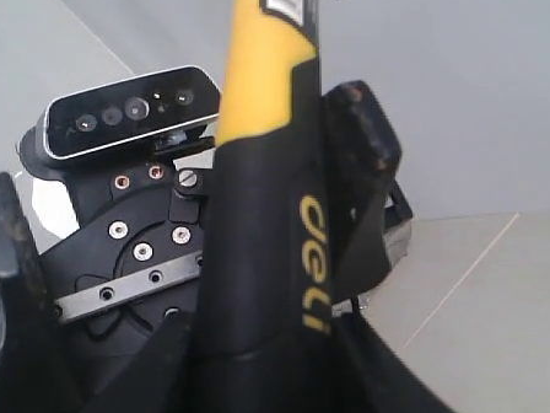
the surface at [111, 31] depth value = 195 cm
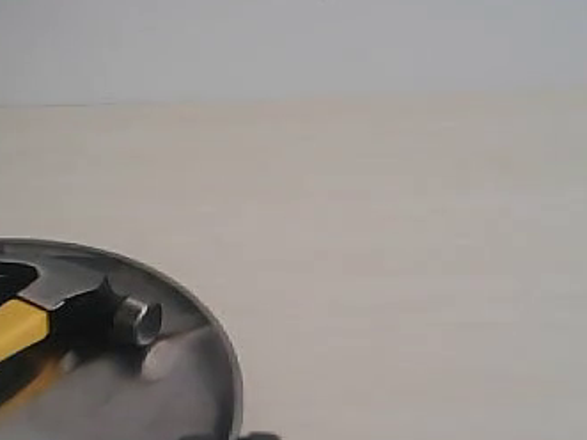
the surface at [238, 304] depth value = 47 cm
